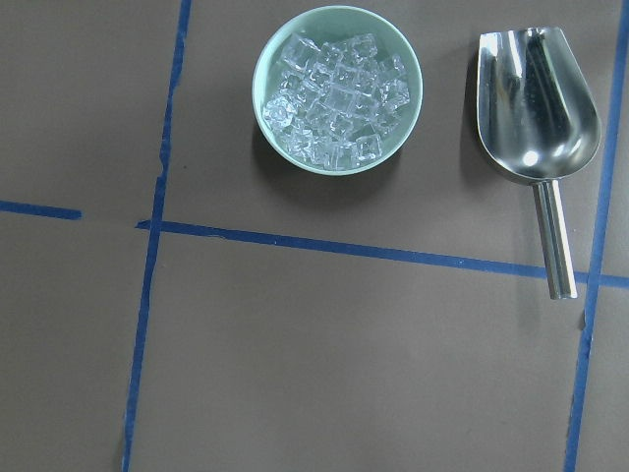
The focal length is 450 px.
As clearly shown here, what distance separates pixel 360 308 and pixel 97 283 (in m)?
0.25

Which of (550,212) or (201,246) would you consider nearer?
(550,212)

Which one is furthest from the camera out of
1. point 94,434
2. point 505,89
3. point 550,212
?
point 94,434

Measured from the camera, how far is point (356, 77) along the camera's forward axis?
0.38 m

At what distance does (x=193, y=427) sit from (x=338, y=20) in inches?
15.03

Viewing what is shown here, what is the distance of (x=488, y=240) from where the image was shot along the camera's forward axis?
1.350 ft

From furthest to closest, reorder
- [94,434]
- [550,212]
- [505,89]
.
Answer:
[94,434] → [505,89] → [550,212]

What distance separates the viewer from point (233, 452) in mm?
419

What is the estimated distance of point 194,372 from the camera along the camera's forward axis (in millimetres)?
422

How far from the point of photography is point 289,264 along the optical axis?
41.9 cm

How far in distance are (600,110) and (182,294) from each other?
1.365 ft

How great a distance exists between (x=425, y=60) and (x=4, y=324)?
0.47 metres

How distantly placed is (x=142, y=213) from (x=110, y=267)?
5.9cm

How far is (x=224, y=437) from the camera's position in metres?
0.42

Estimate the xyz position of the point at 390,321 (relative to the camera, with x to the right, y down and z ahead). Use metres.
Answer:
(0.068, 0.079, 0.414)

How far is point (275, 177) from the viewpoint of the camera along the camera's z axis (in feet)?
1.38

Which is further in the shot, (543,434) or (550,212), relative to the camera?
(543,434)

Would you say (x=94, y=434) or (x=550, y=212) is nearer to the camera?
(x=550, y=212)

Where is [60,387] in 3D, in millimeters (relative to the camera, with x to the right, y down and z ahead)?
(-240, 145, 427)

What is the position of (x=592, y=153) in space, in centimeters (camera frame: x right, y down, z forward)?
(22.3, -6.5, 36.5)

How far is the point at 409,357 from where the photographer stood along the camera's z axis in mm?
413

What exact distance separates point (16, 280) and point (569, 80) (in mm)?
530

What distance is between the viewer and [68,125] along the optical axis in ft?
1.41
